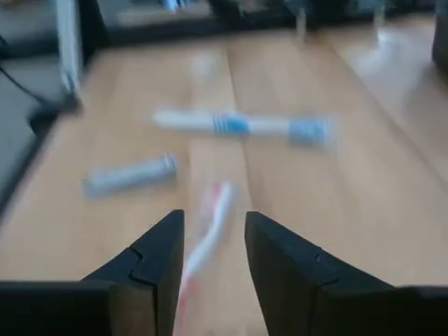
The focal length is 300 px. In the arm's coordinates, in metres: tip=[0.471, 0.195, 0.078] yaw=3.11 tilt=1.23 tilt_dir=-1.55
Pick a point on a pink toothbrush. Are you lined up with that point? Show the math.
Pink toothbrush: at (208, 224)
Where the gripper would land if it went straight down: (232, 320)
Error right in the image ≈ -0.010 m
Error up in the image ≈ 0.065 m
Image right, in the arm's axes = (cos(yaw), sin(yaw)) = (cos(3.11), sin(3.11)) = (-1.000, 0.032)
Image up, in the arm's axes = (-sin(yaw), cos(yaw)) = (-0.032, -1.000)
Move = error right · image right + error up · image up = -0.010 · (-1.000, 0.032) + 0.065 · (-0.032, -1.000) = (0.008, -0.065) m
Goal = tip + move = (0.471, 0.195) + (0.008, -0.065) = (0.479, 0.130) m
Length of the move = √(0.008² + (-0.065)²) = 0.065 m
Lined up (within 0.02 m)? 0.065 ≥ 0.02, so no
